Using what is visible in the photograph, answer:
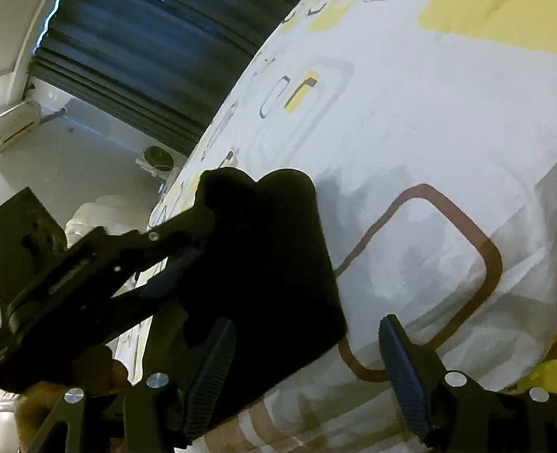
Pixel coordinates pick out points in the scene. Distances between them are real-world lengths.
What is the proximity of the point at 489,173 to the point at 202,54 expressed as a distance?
10.556 feet

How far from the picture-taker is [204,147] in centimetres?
131.3

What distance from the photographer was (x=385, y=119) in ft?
0.789

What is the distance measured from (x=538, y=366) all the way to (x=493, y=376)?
0.031 m

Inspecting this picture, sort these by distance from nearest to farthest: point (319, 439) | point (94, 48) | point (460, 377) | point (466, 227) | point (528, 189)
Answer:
point (460, 377)
point (528, 189)
point (466, 227)
point (319, 439)
point (94, 48)

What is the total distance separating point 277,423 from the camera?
198 millimetres

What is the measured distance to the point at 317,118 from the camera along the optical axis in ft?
1.202

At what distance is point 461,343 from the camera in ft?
0.435

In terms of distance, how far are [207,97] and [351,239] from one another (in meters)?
3.198

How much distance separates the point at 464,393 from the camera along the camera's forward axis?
59 mm

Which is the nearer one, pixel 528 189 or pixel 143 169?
pixel 528 189

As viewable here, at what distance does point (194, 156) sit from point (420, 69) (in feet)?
4.603

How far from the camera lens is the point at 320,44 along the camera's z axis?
1.736 ft

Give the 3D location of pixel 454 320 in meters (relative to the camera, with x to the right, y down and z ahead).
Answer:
(0.092, 0.049, 0.134)

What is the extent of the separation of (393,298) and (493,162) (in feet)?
0.326

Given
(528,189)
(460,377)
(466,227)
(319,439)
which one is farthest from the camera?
(319,439)

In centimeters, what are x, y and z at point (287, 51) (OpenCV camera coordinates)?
(1.5, -52.2, 78.6)

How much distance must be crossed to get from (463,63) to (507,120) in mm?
83

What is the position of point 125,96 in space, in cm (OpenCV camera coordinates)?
(-170.6, -143.5, 278.7)

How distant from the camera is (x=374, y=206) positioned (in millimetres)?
209

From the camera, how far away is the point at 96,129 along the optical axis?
115.71 inches

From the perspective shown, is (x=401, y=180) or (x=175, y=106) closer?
(x=401, y=180)

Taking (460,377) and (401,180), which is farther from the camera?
(401,180)
